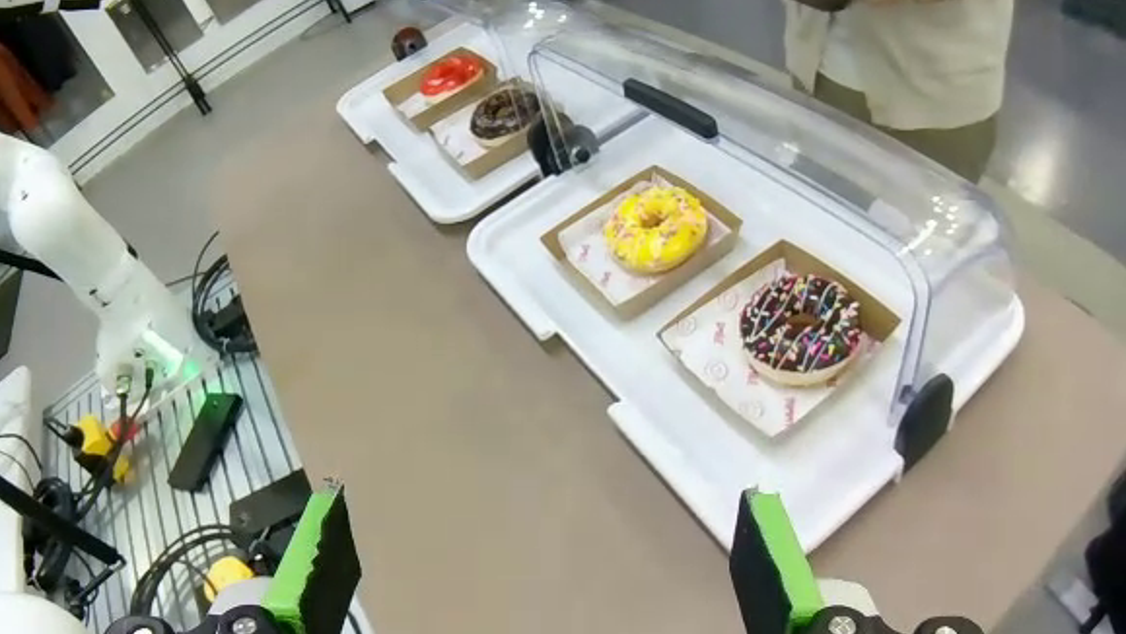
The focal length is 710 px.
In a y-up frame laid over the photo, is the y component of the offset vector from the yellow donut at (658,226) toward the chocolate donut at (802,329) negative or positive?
Negative
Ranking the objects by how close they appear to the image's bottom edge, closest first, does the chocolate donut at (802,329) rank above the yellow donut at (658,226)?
Yes
